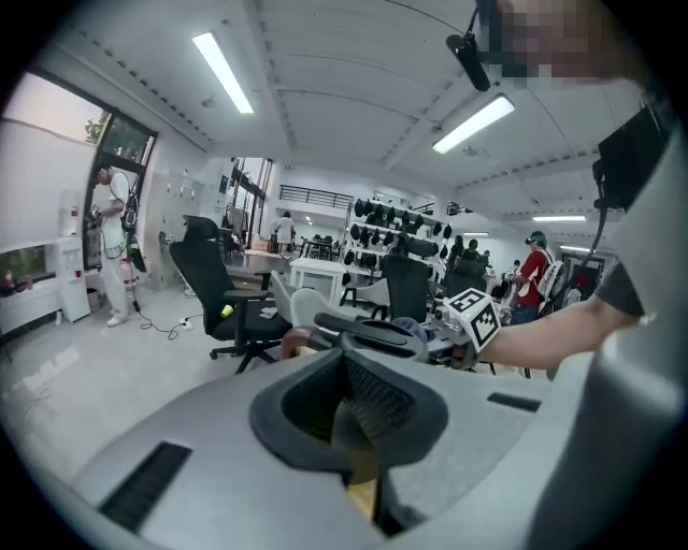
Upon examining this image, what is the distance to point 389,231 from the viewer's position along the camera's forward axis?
8.972 feet

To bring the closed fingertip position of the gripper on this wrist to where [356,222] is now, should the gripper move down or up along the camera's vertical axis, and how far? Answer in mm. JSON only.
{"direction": "up", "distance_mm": 859}

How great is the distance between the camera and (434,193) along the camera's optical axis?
3377 mm

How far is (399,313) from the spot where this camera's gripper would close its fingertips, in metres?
1.000

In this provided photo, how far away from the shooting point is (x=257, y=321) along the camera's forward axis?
956mm

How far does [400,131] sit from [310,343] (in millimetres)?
3006

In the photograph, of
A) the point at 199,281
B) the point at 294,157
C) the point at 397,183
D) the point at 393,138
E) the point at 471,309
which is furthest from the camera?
the point at 397,183

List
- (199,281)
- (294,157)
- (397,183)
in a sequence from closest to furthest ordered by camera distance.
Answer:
1. (199,281)
2. (294,157)
3. (397,183)

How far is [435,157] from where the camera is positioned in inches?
93.62

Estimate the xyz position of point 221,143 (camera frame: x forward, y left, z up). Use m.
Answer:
(2.419, 2.502, 2.694)

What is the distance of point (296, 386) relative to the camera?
68 mm

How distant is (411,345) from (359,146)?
11.314 ft

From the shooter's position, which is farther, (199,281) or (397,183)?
(397,183)

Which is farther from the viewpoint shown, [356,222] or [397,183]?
[397,183]

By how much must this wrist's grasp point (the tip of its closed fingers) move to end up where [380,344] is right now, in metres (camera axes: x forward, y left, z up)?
(0.024, -0.026, -0.010)

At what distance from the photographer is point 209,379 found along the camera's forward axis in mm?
846

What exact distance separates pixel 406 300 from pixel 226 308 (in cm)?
130.0

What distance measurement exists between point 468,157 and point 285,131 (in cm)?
312.5

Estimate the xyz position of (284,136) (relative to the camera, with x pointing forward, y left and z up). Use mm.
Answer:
(2218, 970, 2291)

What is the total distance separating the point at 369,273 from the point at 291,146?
283.6 centimetres

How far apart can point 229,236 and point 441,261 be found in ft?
17.695

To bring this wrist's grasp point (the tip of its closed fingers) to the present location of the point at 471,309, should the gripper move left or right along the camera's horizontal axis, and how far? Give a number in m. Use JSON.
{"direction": "right", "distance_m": 0.195}

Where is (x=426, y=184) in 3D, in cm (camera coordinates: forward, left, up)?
(327.3, -196.1, 203.4)

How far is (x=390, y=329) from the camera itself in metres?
0.169

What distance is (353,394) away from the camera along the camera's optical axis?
0.291 ft

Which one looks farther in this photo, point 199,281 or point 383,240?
point 383,240

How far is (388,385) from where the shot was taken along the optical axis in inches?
2.69
